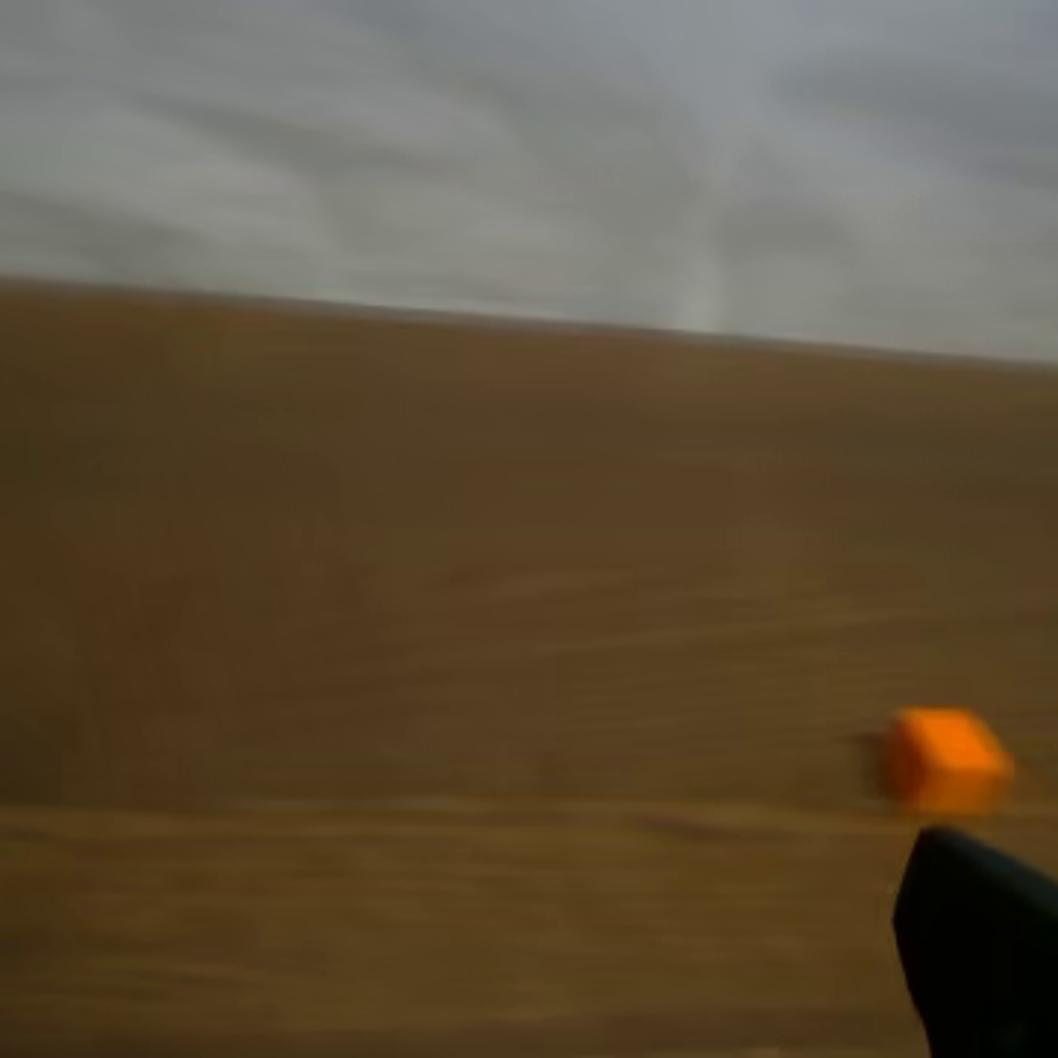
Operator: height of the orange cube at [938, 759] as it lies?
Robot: 2.6 cm
